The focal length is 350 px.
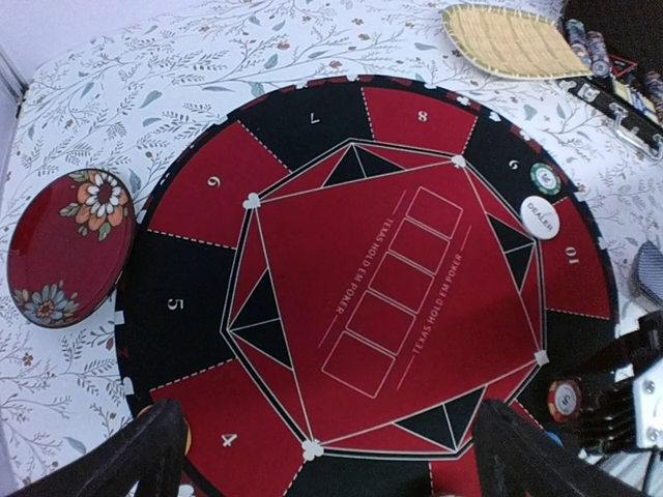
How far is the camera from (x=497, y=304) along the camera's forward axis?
0.902 ft

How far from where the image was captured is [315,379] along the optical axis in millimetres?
248

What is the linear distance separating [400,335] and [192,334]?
0.530ft

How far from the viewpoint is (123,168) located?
1.027ft

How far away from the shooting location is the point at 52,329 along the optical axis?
0.808 feet

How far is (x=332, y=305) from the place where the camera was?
27.0cm

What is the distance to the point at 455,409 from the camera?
0.793 ft

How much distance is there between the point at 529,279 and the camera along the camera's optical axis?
0.285 m

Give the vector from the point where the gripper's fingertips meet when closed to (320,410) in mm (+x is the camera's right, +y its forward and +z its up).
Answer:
(-7, 146, -70)

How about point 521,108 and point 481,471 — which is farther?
point 521,108

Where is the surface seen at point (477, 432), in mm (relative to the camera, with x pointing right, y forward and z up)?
(45, 91, -58)

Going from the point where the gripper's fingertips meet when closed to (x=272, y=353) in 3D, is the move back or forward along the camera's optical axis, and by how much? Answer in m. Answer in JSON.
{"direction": "forward", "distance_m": 0.160}

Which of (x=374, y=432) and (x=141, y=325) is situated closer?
(x=374, y=432)

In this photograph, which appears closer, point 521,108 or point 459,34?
point 521,108

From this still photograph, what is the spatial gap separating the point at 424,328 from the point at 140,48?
0.493m

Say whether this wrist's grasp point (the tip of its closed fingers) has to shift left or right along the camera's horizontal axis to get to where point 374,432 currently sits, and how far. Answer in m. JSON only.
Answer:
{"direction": "right", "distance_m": 0.033}

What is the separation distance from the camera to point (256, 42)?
0.392 m

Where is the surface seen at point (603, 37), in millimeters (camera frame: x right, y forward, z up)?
(496, 429, 373)

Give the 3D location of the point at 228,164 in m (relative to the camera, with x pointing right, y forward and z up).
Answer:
(-0.094, 0.316, 0.075)

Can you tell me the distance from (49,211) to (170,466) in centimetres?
32.5

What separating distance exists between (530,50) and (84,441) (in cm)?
68.8

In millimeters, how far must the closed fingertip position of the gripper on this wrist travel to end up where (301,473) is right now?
172

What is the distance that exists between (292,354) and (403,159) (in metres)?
0.203

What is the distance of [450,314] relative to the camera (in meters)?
0.271

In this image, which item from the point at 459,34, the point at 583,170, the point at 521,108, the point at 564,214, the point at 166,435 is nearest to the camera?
the point at 166,435

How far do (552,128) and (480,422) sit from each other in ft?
1.348

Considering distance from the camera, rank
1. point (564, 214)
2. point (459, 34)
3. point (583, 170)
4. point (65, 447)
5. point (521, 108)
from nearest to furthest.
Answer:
point (65, 447) → point (564, 214) → point (583, 170) → point (521, 108) → point (459, 34)
